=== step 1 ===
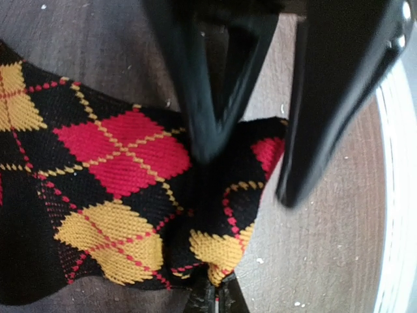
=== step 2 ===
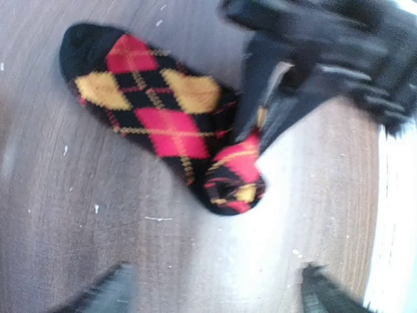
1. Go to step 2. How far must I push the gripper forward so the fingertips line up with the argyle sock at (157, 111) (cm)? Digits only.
8.8
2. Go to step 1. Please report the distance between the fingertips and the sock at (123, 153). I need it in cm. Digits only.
6.8
